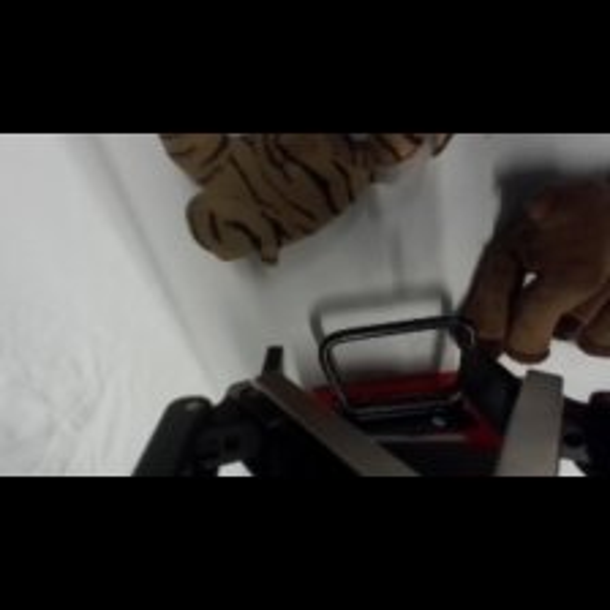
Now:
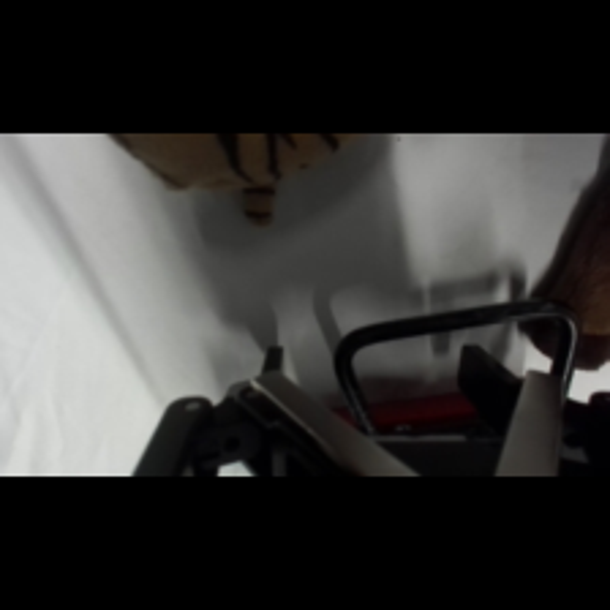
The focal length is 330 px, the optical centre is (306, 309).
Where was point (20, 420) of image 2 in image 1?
[104, 391]
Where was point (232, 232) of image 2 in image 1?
[254, 269]
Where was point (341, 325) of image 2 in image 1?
[325, 328]
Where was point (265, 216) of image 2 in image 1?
[274, 260]
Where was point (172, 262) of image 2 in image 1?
[214, 287]
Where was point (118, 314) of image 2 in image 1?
[176, 320]
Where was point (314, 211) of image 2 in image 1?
[307, 255]
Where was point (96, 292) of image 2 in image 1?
[163, 306]
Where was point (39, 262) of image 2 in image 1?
[127, 287]
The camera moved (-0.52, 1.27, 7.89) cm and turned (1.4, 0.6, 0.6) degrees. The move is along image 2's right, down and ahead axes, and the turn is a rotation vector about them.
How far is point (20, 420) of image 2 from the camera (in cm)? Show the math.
Match in image 1: (104, 391)
Lens distortion: small
With the camera's turn undone = (104, 391) rotated by (-1.4, -0.6, -0.6) degrees = (99, 402)
Shift in x = 99 - 20 = 79 px
Pixels from centre = 99 - 306 = -207 px
Depth = (focal length · move right - pixels from centre · move ahead) / shift = (330 · (-0.52) - (-207) · 7.89) / 79 = (-171.6 - (-1633.23)) / 79 = 1461.63 / 79 = 18.5 cm
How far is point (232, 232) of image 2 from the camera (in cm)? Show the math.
Match in image 1: (254, 269)
Lens distortion: small
With the camera's turn undone = (254, 269) rotated by (-1.4, -0.6, -0.6) degrees = (250, 278)
Shift in y = 278 - 232 = 46 px
Pixels from centre = 278 - 309 = -31 px
Depth = (focal length · move down - pixels from centre · move ahead) / shift = (330 · 1.27 - (-31) · 7.89) / 46 = (419.1 - (-244.59)) / 46 = 663.69 / 46 = 14.4 cm
